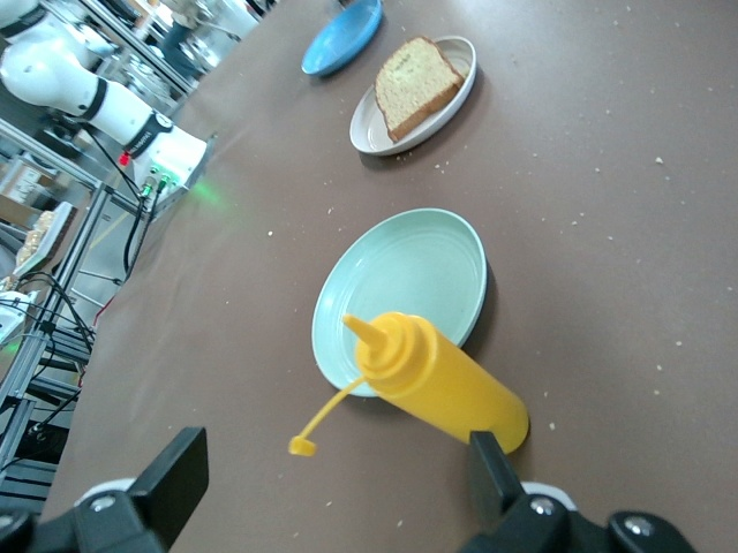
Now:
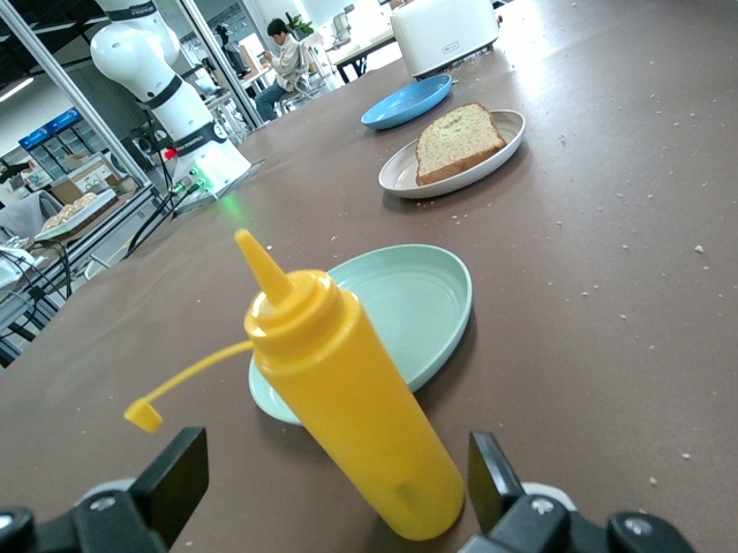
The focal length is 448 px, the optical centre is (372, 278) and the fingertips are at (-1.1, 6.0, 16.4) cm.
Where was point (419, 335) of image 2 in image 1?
[447, 291]
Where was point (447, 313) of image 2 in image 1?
[465, 266]
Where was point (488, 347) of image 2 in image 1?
[508, 288]
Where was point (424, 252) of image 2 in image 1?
[426, 215]
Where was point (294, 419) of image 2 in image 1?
[374, 393]
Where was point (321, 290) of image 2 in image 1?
[408, 331]
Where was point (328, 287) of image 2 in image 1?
[411, 326]
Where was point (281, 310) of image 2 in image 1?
[387, 356]
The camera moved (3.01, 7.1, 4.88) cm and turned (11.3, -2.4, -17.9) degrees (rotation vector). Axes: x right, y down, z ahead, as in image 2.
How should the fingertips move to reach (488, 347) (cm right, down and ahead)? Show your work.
Same point in image 1: (508, 288)
Lens distortion: small
Corrected for the turn = (508, 288) rotated by (-11.3, 2.4, 17.9) degrees = (509, 424)
Disparity in y = 424 - 347 = 77 px
Pixels from centre = 424 - 278 = 146 px
Depth = (focal length * move down - pixels from centre * move ahead) / disparity = (448 * 7.1 - 146 * 4.88) / 77 = (3180.8 - 712.48) / 77 = 2468.32 / 77 = 32.1 cm
Right of the camera = (x - centre x) * depth / focal length = (488 - 372) * 32.1 / 448 = 8.3 cm
Down from the camera = (y - centre y) * depth / focal length = (347 - 278) * 32.1 / 448 = 4.9 cm
Offset = (right, down, depth) - fingertips = (8.3, 4.9, 32.1) - (-1.1, 6.0, 16.4) = (9.4, -1.1, 15.7) cm
Would the fingertips close on that exact spot? no
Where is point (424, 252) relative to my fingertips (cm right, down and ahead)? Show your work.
Same point in image 1: (426, 215)
Lens distortion: small
Corrected for the turn = (426, 215) rotated by (-11.3, 2.4, 17.9) degrees = (448, 325)
Disparity in y = 325 - 252 = 73 px
Pixels from centre = 325 - 278 = 47 px
Depth = (focal length * move down - pixels from centre * move ahead) / disparity = (448 * 7.1 - 47 * 4.88) / 73 = (3180.8 - 229.36) / 73 = 2951.44 / 73 = 40.4 cm
Right of the camera = (x - centre x) * depth / focal length = (424 - 372) * 40.4 / 448 = 4.7 cm
Down from the camera = (y - centre y) * depth / focal length = (252 - 278) * 40.4 / 448 = -2.3 cm
Offset = (right, down, depth) - fingertips = (4.7, -2.3, 40.4) - (-1.1, 6.0, 16.4) = (5.8, -8.3, 24.0) cm
Would the fingertips close on that exact spot? no
